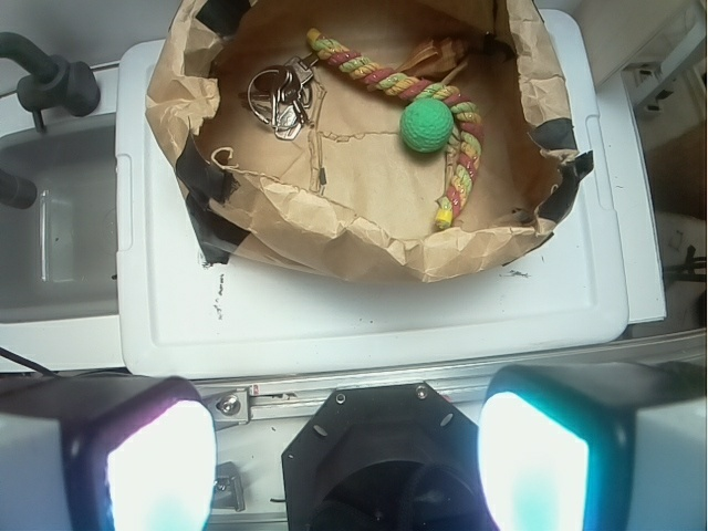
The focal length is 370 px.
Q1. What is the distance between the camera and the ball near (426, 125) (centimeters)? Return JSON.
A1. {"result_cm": 28.9}

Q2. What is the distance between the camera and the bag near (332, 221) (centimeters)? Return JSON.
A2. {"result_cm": 20.2}

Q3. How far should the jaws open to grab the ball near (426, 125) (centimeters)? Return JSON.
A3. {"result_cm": 4.4}

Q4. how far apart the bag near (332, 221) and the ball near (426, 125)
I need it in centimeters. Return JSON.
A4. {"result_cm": 14.5}

